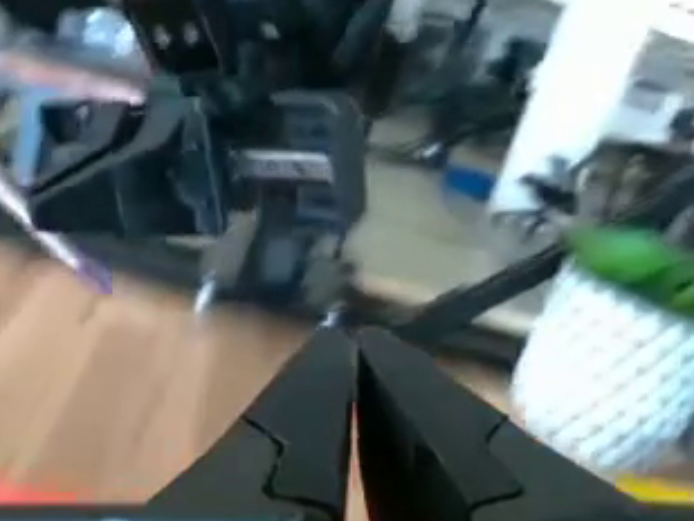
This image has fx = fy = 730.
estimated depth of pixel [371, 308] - 64.7 cm
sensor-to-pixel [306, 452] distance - 6.7 cm
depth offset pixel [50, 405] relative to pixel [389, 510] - 31.6 cm
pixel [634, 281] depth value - 54.9 cm
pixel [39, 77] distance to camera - 147.8 cm
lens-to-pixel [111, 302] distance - 54.3 cm
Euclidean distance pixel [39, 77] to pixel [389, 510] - 159.5 cm
